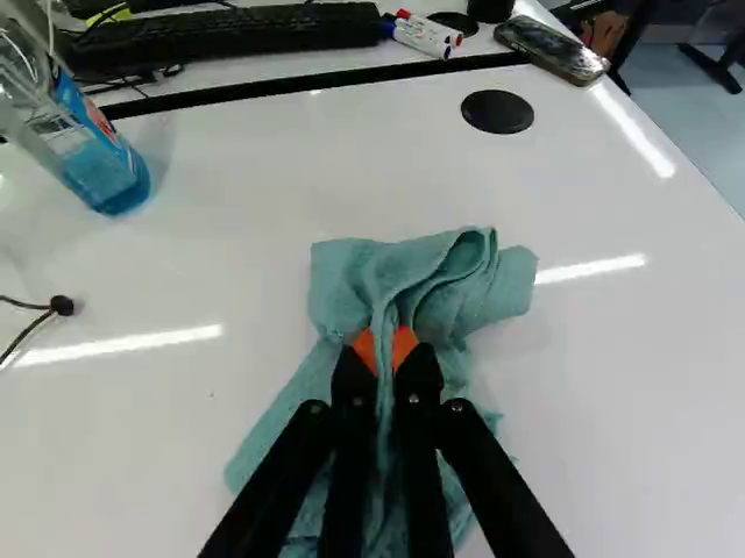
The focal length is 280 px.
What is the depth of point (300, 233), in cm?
26.7
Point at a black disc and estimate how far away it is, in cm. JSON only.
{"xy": [497, 113], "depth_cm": 34.4}
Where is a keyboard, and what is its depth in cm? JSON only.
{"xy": [222, 35], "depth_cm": 37.8}
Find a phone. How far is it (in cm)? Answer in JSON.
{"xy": [553, 49], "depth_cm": 38.7}
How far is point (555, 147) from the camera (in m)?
0.319
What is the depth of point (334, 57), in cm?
39.9
